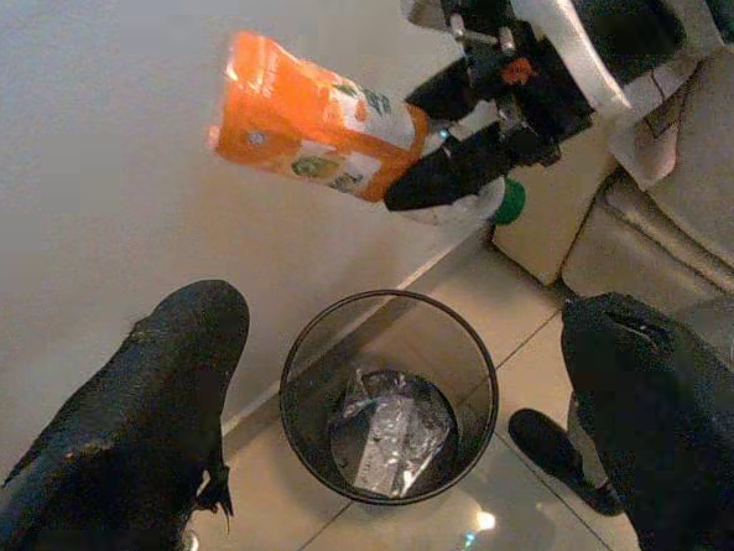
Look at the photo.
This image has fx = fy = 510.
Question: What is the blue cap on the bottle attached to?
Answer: The bottle's cap is green, not blue.

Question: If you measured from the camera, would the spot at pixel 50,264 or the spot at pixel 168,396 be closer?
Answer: The spot at pixel 168,396.

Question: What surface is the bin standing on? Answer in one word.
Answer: Floor

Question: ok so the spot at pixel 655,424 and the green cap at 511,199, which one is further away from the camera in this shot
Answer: The green cap at 511,199.

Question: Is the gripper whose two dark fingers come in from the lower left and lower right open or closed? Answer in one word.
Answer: Open

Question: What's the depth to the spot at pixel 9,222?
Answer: 34.0 cm.

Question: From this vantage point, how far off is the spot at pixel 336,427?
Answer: 76.8 cm.

